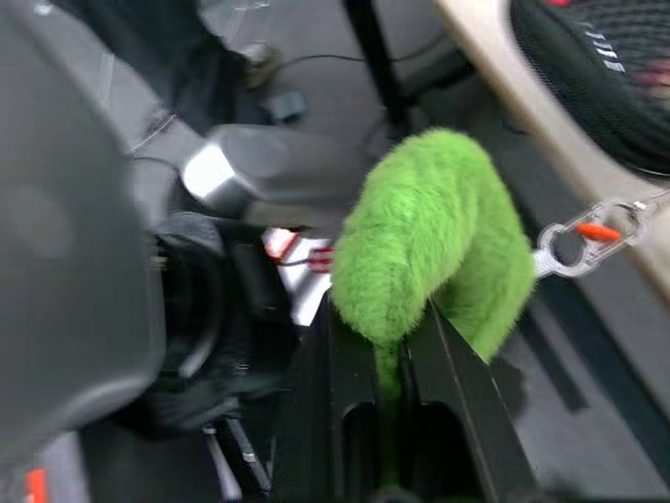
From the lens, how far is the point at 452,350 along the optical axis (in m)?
0.069

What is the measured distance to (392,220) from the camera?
0.232 ft

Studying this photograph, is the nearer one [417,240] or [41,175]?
[417,240]

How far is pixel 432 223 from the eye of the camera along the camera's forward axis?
0.071 meters

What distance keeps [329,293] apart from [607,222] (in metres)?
0.144

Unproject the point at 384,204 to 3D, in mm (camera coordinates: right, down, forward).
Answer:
(10, -8, 72)

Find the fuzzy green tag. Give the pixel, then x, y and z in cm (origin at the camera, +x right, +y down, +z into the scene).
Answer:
(429, 236), at (1.7, -0.3, 7.1)

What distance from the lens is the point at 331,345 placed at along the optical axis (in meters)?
0.068

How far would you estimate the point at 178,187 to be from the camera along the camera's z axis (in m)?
0.368

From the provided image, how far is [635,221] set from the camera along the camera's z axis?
0.499 feet

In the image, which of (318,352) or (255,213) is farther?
(255,213)

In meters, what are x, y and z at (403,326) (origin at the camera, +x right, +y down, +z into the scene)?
(0.012, 0.012, 0.069)

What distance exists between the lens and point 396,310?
0.223ft

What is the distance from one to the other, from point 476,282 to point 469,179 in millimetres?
23

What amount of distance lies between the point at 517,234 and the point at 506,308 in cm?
1.7

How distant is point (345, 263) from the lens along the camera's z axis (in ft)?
0.236

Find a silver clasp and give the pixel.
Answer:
(586,236)

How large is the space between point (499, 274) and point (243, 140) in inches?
11.95
